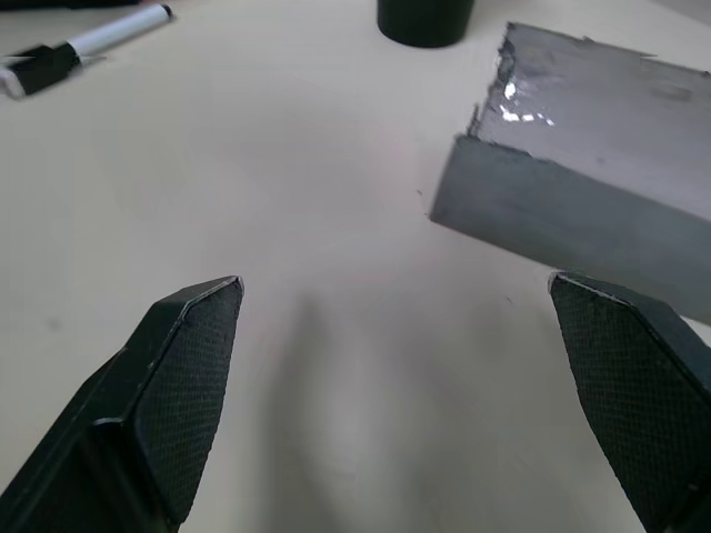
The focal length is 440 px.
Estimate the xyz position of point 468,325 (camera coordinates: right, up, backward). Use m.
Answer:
(0.036, -0.018, -0.134)

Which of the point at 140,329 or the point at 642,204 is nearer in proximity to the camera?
the point at 140,329

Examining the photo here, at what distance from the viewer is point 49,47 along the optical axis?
8.41 inches

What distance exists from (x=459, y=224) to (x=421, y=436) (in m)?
0.085

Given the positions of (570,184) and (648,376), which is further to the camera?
(570,184)

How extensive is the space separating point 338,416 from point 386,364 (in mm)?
21

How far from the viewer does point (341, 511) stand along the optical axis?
0.350 feet

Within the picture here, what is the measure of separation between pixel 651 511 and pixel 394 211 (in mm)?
124

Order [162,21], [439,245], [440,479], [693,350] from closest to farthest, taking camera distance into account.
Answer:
[693,350] < [440,479] < [439,245] < [162,21]

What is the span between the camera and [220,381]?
0.086 metres

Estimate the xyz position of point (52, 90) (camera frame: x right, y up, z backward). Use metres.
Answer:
(-0.144, 0.085, -0.209)

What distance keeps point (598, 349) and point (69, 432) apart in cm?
8.6

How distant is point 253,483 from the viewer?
0.357 ft

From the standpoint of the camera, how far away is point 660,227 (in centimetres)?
13.7

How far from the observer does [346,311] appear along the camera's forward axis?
141mm

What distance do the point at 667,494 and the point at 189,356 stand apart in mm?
74

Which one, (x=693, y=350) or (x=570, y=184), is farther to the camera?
(x=570, y=184)

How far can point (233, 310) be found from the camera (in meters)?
0.096

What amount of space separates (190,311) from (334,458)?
0.210 ft

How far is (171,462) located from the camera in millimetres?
64

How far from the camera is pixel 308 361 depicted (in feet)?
0.426

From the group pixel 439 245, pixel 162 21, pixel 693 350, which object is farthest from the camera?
pixel 162 21

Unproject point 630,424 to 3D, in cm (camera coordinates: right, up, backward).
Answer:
(4.6, -2.6, -7.1)
